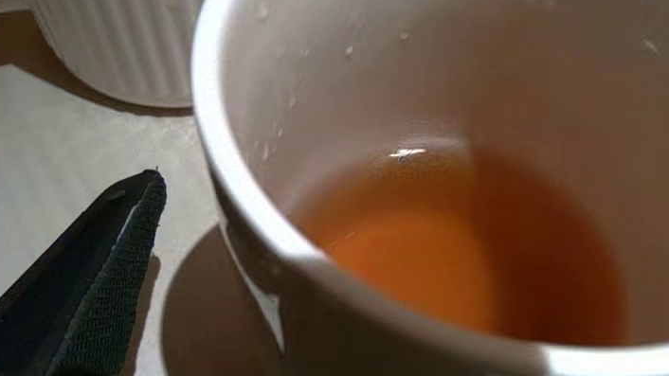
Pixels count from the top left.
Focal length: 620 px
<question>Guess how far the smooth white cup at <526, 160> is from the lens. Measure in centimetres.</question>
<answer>I'd say 13.0 cm.</answer>
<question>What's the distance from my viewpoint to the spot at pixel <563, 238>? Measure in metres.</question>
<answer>Roughly 0.127 m from the viewpoint.</answer>
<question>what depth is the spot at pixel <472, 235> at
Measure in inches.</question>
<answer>The camera is 5.4 in from the spot at pixel <472, 235>.</answer>
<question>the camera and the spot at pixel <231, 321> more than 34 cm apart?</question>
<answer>No</answer>
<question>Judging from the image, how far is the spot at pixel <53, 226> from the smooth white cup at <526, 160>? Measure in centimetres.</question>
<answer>Roughly 12.7 cm.</answer>
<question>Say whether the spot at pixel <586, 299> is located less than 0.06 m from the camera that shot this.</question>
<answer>No</answer>
